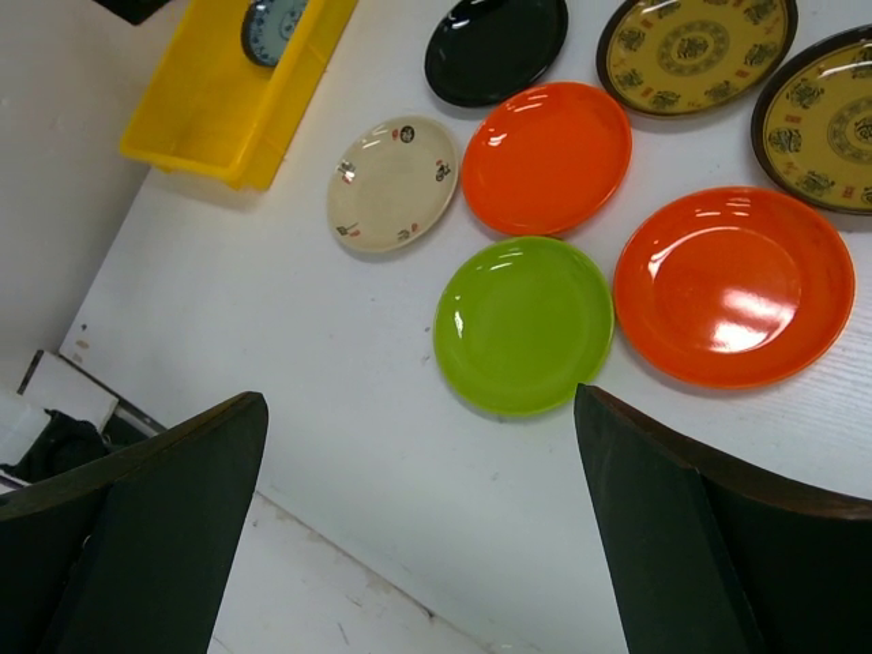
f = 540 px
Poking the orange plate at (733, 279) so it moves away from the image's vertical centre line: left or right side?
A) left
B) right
A

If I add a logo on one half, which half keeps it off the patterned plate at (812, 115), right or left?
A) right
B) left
B

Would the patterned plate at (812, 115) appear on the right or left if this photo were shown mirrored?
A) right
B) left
B

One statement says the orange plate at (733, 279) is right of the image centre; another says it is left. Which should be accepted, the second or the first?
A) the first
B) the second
A

